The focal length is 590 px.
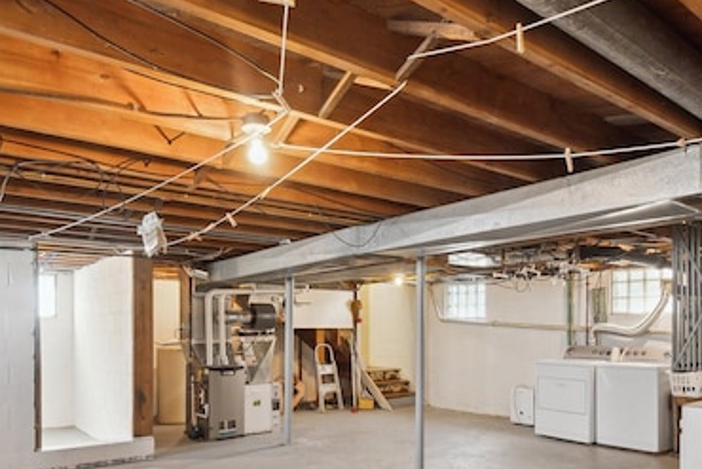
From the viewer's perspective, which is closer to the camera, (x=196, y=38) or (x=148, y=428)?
(x=196, y=38)

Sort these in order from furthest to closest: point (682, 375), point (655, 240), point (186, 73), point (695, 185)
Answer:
point (655, 240) > point (682, 375) > point (695, 185) > point (186, 73)

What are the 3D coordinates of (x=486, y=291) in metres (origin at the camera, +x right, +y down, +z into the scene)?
(1.86, 0.79, 7.95)

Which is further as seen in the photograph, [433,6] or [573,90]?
[573,90]

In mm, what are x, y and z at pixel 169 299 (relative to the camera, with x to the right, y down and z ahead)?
(-2414, 888, 7978)

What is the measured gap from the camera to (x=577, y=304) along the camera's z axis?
271 inches

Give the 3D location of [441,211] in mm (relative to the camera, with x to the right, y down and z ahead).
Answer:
(559, -130, 3646)

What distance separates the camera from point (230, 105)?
2411mm

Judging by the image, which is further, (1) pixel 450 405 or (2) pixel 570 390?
(1) pixel 450 405

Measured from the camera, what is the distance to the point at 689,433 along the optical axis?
11.1 ft

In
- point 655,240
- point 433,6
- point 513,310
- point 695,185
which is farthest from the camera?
point 513,310

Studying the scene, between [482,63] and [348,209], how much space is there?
1.80 metres

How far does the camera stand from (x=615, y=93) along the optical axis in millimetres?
1946

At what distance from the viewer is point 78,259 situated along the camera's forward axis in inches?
229

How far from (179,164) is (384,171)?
3.53ft

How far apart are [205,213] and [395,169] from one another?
1681mm

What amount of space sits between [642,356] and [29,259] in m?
5.88

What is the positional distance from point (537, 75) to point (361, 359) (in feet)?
22.3

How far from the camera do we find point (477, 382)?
7.83 meters

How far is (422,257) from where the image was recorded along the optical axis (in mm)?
4289

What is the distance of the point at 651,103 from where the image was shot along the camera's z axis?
6.92 ft

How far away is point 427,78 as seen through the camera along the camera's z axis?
194cm

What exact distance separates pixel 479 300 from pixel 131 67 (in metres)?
6.90
